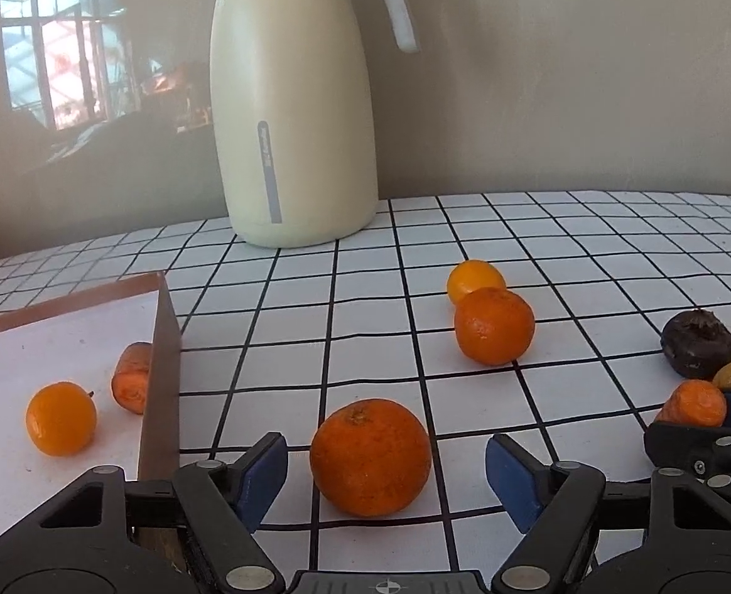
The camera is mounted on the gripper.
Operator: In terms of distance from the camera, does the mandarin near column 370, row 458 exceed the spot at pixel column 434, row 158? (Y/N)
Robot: N.
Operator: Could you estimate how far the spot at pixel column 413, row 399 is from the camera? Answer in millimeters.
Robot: The camera is 211mm from the spot at pixel column 413, row 399.
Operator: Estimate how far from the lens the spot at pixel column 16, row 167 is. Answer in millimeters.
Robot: Around 470mm.
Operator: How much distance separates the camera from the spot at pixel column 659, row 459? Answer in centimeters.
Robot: Depth: 14.8cm.
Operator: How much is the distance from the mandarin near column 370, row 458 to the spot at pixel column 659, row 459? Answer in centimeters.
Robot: Approximately 11.2cm.
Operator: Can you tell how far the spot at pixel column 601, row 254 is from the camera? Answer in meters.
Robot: Somewhere near 0.327m.
